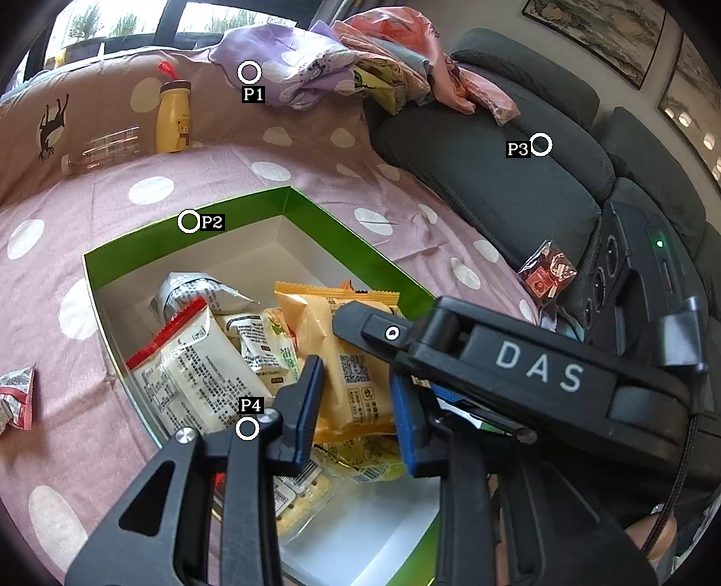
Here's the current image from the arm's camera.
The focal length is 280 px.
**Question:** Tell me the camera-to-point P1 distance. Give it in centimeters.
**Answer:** Maybe 35.4 centimeters.

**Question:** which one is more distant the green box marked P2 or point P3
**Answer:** Point P3 is the farther one.

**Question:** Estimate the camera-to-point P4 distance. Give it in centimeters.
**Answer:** I'd estimate 7.1 centimeters.

